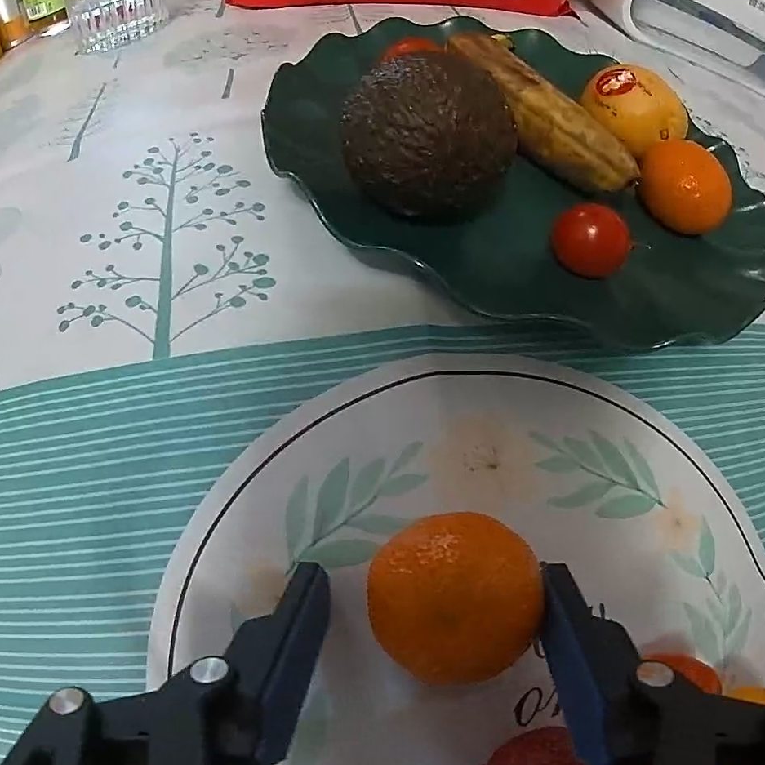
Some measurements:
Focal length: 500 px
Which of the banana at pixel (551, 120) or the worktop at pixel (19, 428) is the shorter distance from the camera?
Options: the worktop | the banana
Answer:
the worktop
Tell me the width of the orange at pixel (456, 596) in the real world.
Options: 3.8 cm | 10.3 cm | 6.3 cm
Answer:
3.8 cm
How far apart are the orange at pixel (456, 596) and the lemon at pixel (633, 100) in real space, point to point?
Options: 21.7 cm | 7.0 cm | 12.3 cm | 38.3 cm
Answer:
21.7 cm
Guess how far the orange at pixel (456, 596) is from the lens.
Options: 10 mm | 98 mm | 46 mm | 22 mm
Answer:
98 mm
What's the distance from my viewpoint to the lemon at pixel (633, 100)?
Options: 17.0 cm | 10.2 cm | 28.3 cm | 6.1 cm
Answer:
17.0 cm
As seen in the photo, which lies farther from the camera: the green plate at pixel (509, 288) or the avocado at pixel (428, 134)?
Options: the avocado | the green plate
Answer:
the green plate
